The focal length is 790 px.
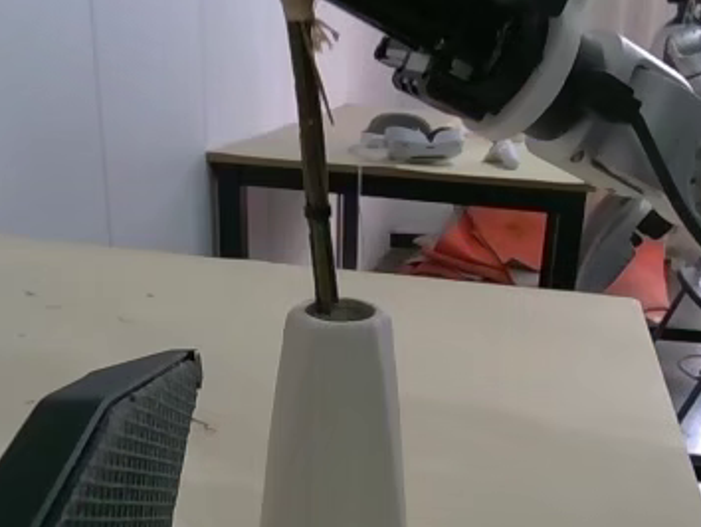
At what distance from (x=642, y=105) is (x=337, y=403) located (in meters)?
0.184

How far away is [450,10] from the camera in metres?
0.298

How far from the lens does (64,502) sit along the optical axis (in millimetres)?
66

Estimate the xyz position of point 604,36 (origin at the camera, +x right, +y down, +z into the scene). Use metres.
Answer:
(0.109, -0.097, 0.336)

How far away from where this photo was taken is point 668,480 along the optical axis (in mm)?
453

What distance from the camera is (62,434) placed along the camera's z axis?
0.074m

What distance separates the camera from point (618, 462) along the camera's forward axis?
473 millimetres

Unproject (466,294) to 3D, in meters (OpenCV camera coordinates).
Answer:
(0.119, 0.033, 0.802)

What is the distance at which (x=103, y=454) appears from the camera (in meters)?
0.073

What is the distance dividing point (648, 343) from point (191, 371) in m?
0.658

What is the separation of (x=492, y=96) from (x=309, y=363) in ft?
0.425

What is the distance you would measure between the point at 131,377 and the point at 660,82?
12.11 inches

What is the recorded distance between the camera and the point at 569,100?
1.096 feet

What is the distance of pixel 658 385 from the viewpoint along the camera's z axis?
0.595 m

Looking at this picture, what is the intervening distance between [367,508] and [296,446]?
0.040m

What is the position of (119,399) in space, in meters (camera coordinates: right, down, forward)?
(-0.024, 0.014, 0.080)

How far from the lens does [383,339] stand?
310 mm
